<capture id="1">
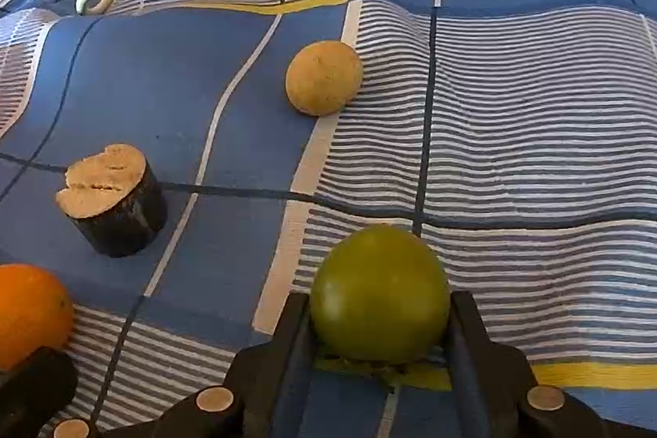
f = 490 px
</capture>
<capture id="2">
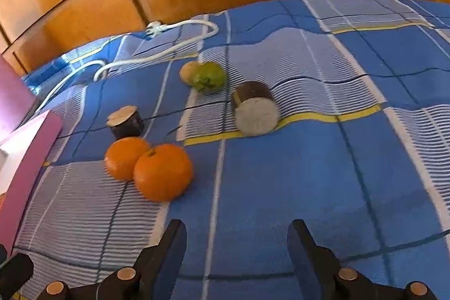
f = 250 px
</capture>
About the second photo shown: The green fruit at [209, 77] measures 1.2 inches across.
